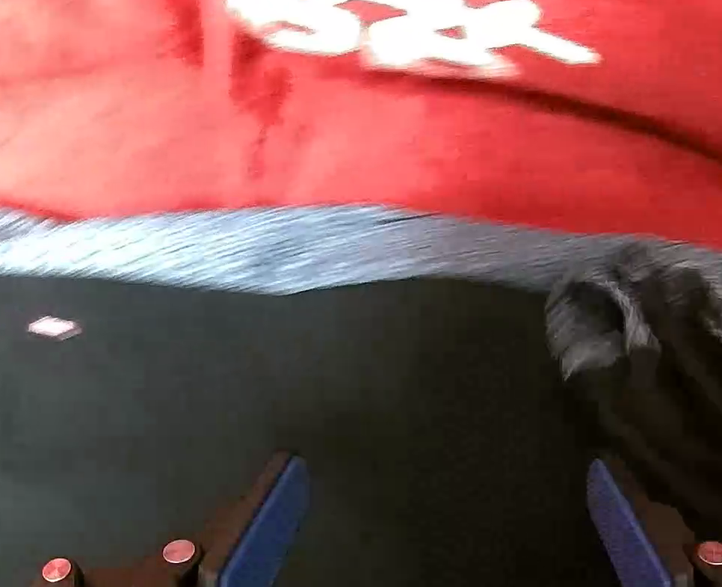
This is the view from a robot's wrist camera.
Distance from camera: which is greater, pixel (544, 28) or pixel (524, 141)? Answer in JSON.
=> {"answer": "pixel (524, 141)"}
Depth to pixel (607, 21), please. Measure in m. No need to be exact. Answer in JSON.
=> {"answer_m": 0.15}
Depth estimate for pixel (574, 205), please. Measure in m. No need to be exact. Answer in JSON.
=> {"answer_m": 0.20}
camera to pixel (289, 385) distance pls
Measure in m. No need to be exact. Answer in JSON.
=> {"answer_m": 0.15}
